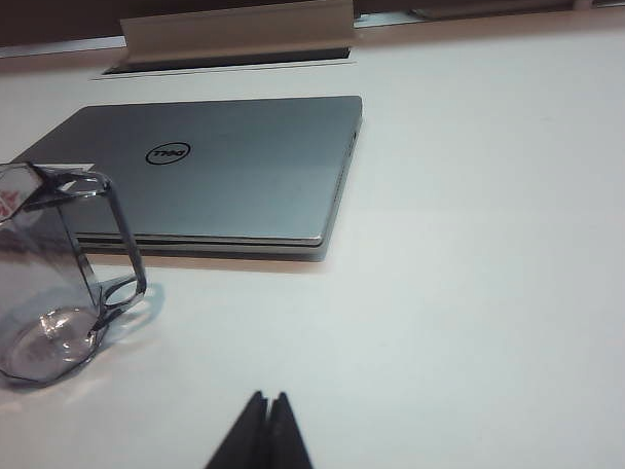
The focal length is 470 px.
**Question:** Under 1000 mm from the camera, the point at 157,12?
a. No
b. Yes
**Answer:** b

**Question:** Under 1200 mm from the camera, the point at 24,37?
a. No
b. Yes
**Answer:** b

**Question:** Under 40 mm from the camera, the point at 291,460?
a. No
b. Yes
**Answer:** a

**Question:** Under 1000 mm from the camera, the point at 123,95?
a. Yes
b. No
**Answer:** a

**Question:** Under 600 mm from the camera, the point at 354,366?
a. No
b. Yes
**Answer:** b

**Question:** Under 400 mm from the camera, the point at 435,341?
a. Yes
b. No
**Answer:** a

